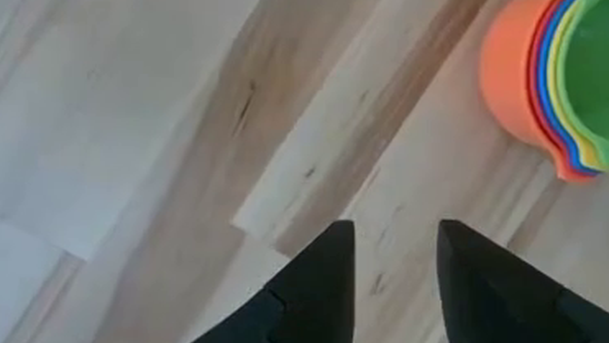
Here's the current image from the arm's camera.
lens-to-point at (581, 233) distance (centimeters): 29
less depth (the point at (411, 276) vs the nested measuring cups at (596, 76)): nested measuring cups at (596, 76)
the point at (503, 255) depth value (centimeters): 8
Euclidean distance the nested measuring cups at (596, 76) to the point at (581, 233) (centimeters): 10
